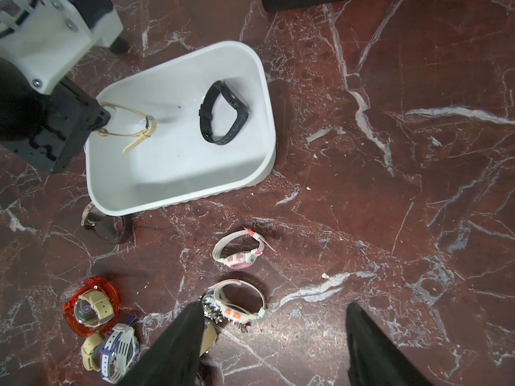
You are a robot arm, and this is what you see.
<question>Is the black strap watch at [219, 89] positioned less than 0.1 m from the arm's fingertips?</question>
<answer>No</answer>
